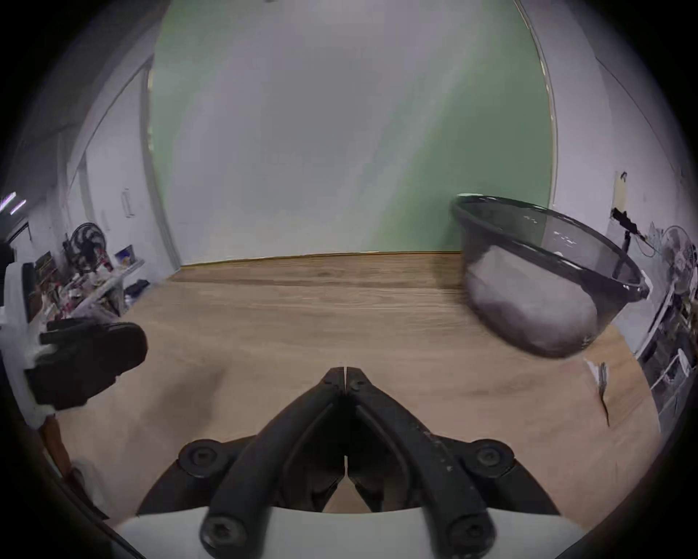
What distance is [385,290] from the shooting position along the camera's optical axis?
36.8 cm

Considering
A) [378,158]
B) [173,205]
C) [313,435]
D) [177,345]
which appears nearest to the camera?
[313,435]

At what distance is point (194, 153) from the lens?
0.373m

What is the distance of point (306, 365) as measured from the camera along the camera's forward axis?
0.241 m

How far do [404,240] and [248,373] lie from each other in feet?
1.366

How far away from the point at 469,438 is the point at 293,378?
206mm

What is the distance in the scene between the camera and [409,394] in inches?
7.72

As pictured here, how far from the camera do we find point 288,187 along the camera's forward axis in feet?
1.401

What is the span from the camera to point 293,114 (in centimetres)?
33.9

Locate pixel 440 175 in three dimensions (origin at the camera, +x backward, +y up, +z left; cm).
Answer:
(-38.7, 22.9, -19.8)

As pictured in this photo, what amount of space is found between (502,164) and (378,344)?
487mm

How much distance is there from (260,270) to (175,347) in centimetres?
26.7

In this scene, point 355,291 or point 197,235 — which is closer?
point 355,291

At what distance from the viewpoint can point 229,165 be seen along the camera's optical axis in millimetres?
398

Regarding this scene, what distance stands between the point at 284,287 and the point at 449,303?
307mm

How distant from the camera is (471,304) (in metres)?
0.306

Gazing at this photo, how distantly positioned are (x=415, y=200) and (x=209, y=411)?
0.520 m

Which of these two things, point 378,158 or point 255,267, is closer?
point 378,158

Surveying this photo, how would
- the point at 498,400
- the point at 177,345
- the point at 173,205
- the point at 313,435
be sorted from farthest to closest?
the point at 173,205
the point at 177,345
the point at 498,400
the point at 313,435

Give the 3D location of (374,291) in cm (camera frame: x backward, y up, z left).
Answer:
(-36.6, -2.0, -4.5)

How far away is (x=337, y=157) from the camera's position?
38.7 cm

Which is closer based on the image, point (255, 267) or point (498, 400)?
point (498, 400)

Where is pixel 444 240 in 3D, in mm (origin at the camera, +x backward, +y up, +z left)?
(-461, 97, -232)
